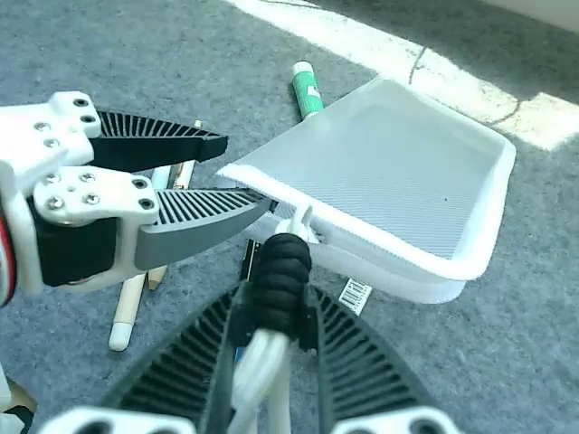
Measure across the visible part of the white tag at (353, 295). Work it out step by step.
True span ~ 1.6 cm
Edges: (342, 290), (366, 302)
Span in pixels = sqrt((366 - 342)**2 + (302 - 290)**2) = 27 px
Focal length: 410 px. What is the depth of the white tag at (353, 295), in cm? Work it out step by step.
Depth = focal length * true span / span in pixels = 410 * 1.6 / 27 = 24.3 cm
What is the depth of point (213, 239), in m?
0.163
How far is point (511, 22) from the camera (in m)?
0.407
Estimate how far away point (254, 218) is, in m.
0.179
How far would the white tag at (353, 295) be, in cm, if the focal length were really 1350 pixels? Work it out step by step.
Depth = focal length * true span / span in pixels = 1350 * 1.6 / 27 = 80.0 cm
